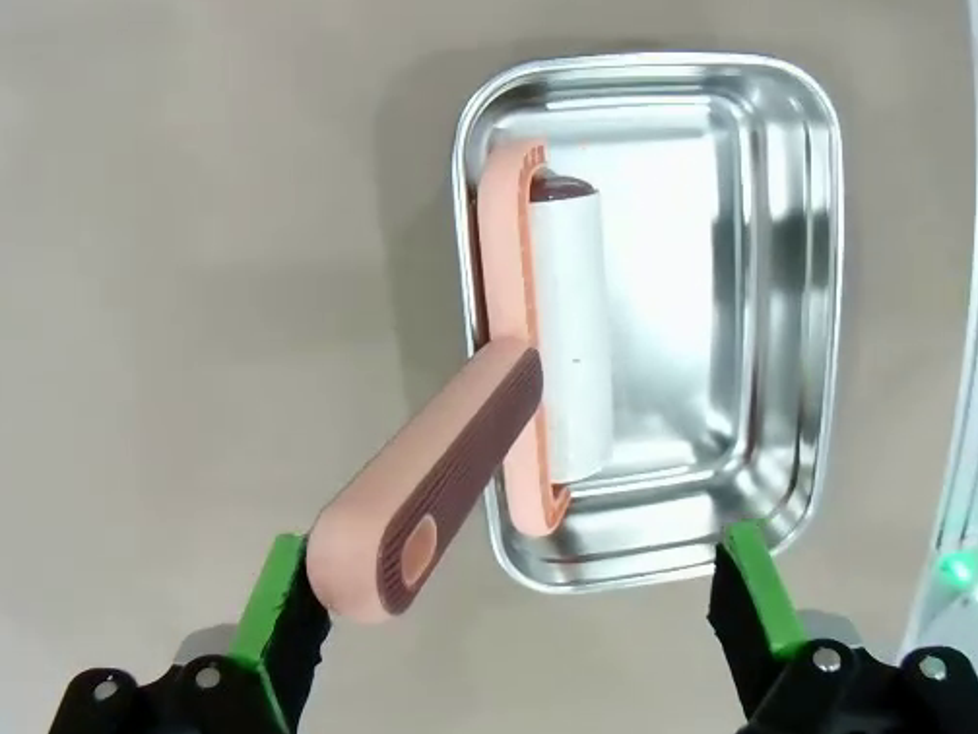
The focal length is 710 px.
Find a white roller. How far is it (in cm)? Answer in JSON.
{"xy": [567, 218], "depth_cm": 21.6}
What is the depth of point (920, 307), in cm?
29.1
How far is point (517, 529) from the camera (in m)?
0.244
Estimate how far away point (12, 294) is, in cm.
24.9
